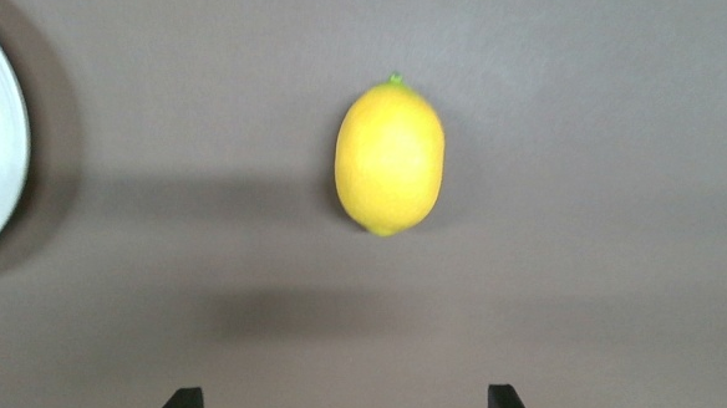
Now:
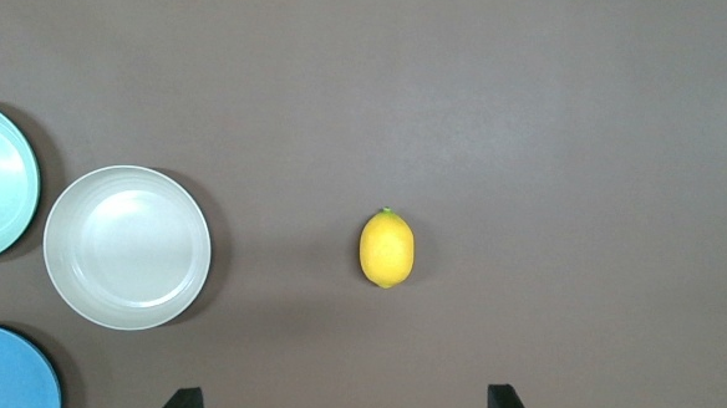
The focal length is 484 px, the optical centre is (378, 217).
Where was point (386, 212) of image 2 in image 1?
[394, 83]
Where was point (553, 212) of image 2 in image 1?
[698, 111]
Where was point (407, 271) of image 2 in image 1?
[429, 204]
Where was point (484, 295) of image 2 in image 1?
[558, 257]
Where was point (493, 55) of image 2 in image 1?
out of view
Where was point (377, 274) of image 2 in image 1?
[369, 206]
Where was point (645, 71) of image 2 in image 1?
out of view
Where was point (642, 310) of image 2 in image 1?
out of view
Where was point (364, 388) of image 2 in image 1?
out of view
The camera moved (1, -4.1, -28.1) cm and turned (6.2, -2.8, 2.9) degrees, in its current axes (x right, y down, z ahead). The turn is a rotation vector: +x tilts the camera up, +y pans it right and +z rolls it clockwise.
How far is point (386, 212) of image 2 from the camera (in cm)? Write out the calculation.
Same point in image 1: (394, 83)
Lens distortion: small
Without the rotation = (394, 83) rotated by (-6.2, 2.8, -2.9) degrees = (412, 136)
Parallax in y = 136 − 212 = -76 px
Pixels from centre = 136 − 217 = -81 px
Depth = (focal length × move down − pixels from centre × move ahead) ÷ parallax = (484 × (-4.1) − (-81) × (-28.1)) ÷ (-76) = (-1984.4 − 2276.1) ÷ (-76) = -4260.5 ÷ (-76) = 56.1 cm
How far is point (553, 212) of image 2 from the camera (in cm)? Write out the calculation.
Same point in image 1: (698, 111)
Lens distortion: small
Without the rotation = (698, 111) rotated by (-6.2, 2.8, -2.9) degrees = (722, 145)
Parallax in x = 722 − 553 = 169 px
Pixels from centre = 722 − 378 = 344 px
Depth = (focal length × move right − pixels from centre × move ahead) ÷ parallax = (484 × 1 − 344 × (-28.1)) ÷ 169 = (484 − (-9666.4)) ÷ 169 = 10150.4 ÷ 169 = 60.1 cm
